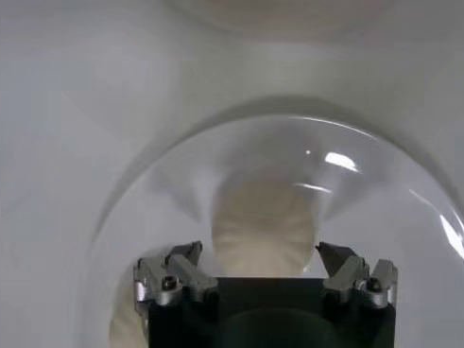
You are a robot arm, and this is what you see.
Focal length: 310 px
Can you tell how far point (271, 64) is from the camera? 26.7 cm.
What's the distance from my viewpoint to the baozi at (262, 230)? 24.4 cm.
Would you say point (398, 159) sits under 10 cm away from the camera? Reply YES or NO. NO.
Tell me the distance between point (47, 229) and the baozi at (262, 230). 18.1 cm.
